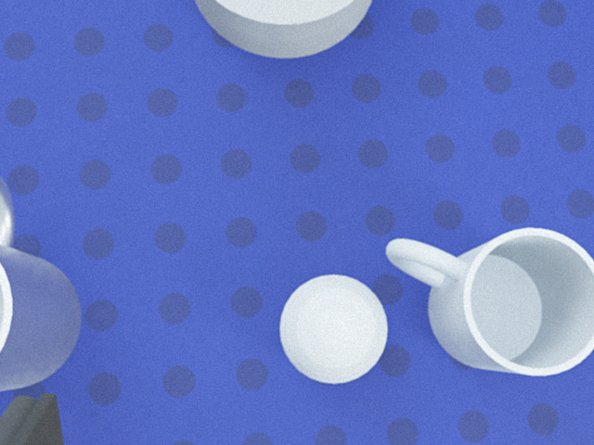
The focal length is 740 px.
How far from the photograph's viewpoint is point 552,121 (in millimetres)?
444

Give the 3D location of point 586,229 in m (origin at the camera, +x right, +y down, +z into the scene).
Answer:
(0.172, 0.004, 0.433)

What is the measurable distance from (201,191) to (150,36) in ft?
0.328

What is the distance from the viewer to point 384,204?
433 mm

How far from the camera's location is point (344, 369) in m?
0.371

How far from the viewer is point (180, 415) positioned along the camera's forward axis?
411mm

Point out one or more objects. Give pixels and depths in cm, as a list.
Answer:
- ball [333,329]: 36.4 cm
- mug [511,300]: 42.1 cm

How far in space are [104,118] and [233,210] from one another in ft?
0.308

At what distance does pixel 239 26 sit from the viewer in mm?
415

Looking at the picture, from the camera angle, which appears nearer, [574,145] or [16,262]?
[16,262]

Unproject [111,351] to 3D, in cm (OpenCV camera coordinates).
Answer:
(-10.3, 7.2, 41.6)

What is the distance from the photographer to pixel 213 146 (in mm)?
437

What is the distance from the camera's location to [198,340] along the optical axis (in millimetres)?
418

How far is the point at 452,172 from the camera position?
437mm

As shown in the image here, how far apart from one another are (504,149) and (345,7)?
0.128m

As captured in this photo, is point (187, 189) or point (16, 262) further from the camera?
point (187, 189)

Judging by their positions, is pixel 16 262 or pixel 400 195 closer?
pixel 16 262

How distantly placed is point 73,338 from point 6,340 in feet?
0.326
